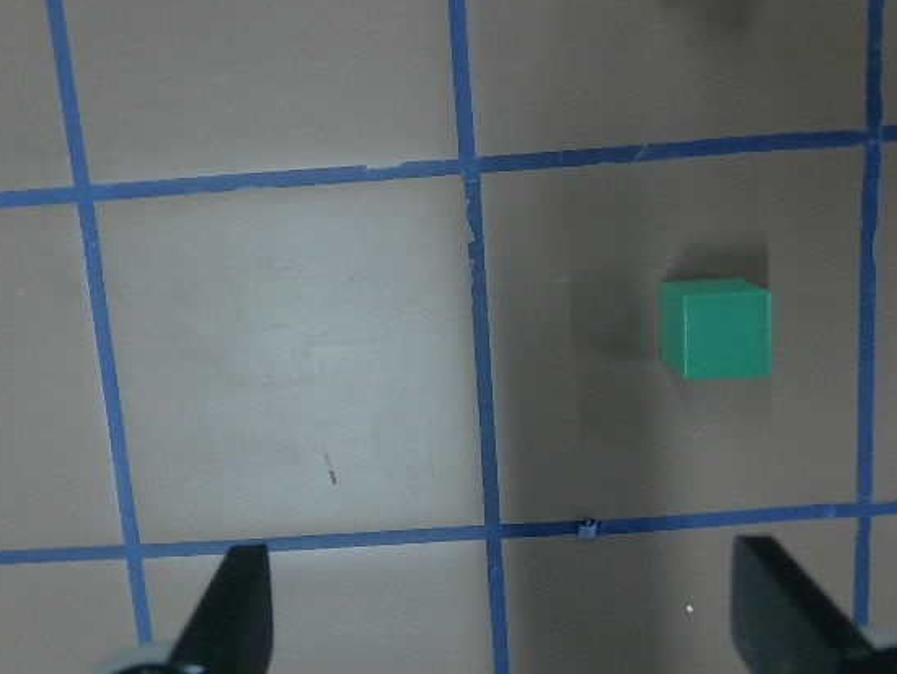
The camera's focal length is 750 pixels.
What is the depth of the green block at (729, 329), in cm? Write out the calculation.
Actual span ≈ 6.2 cm
Endpoints: (661, 329), (770, 329)
Apparent span = 770 − 661 = 109 px
Distance = focal length × actual span / apparent span = 750 × 6.2 / 109 = 42.7 cm
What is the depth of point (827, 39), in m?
0.44
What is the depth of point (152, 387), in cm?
48.7
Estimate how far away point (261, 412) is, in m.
0.49
